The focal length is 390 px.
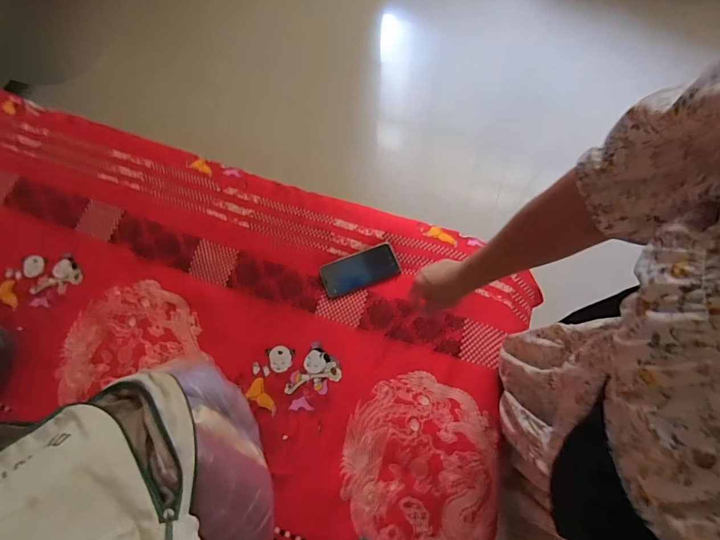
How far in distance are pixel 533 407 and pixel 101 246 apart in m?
0.920

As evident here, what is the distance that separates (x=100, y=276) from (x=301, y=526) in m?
0.645

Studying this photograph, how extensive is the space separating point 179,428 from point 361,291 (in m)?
0.426

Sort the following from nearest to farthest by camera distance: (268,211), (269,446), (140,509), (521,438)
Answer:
(140,509)
(521,438)
(269,446)
(268,211)

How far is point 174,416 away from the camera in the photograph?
0.500 metres

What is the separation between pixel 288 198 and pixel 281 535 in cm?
66.0

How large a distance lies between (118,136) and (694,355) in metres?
1.232

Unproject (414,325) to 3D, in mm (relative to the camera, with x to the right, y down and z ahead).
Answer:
(106, 109, 772)

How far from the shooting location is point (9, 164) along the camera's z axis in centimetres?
100.0

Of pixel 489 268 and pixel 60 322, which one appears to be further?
pixel 60 322

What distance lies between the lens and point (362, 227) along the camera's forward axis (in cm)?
87.9

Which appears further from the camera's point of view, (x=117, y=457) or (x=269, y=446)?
(x=269, y=446)

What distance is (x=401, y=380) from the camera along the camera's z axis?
0.724 meters

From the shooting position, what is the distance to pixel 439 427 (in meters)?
0.678

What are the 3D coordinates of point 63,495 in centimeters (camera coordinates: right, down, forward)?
(-30.8, 23.4, 41.0)

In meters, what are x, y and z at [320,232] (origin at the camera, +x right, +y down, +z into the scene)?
(-0.087, -0.083, 0.878)

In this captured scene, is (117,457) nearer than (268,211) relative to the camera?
Yes

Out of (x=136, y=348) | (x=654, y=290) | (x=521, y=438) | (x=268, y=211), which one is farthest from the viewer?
(x=268, y=211)

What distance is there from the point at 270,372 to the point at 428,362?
11.77 inches

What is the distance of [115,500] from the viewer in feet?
1.383

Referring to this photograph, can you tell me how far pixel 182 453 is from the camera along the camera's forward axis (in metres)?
0.480

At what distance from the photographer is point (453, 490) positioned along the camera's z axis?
64.5 centimetres

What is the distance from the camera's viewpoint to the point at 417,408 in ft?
2.289
